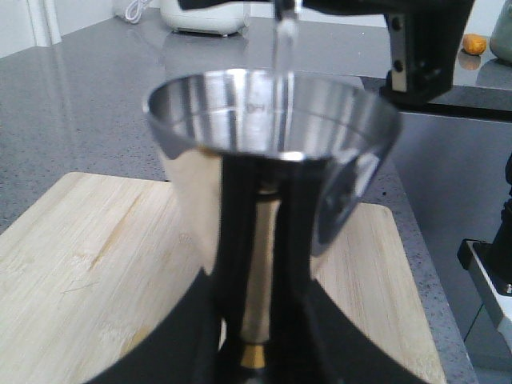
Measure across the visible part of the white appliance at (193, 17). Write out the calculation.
Actual size ≈ 20.3 cm
Endpoints: (162, 17), (248, 19)
Size in pixels = √((248 − 162)² + (19 − 17)²) = 86 px
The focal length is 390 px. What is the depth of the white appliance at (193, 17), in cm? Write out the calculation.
Distance = focal length × actual size ÷ size in pixels = 390 × 20.3 ÷ 86 = 92.1 cm
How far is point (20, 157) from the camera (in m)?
0.401
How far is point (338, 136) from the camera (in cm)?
12.9
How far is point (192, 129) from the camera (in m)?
0.117
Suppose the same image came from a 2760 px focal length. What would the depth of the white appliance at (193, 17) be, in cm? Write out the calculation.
Distance = focal length × actual size ÷ size in pixels = 2760 × 20.3 ÷ 86 = 651.5 cm
